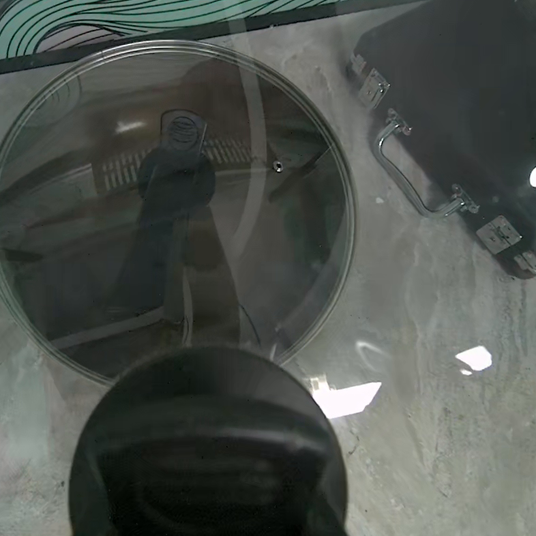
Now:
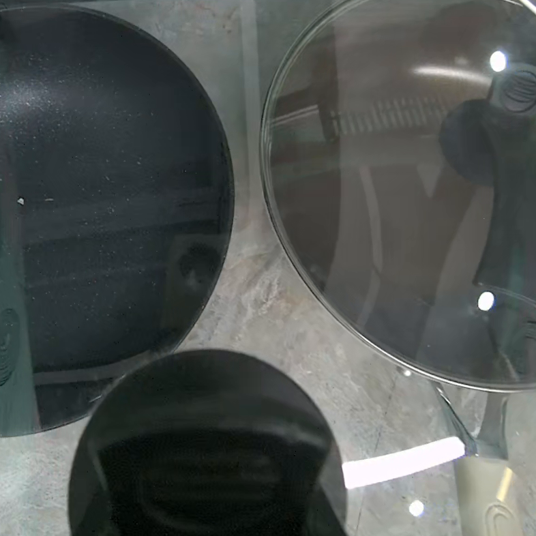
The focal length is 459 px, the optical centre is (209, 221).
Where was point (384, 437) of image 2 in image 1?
hidden
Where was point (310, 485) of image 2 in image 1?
on the gripper
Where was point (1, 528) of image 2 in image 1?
out of view
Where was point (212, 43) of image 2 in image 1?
out of view
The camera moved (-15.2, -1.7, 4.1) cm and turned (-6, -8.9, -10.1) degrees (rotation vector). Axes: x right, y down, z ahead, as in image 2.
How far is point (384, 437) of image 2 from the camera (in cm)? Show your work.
In image 1: hidden, so can't triangulate
Estimated depth ≈ 36.8 cm
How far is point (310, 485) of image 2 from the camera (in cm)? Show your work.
In image 1: it moves with the camera, so can't triangulate
Estimated depth ≈ 7.4 cm
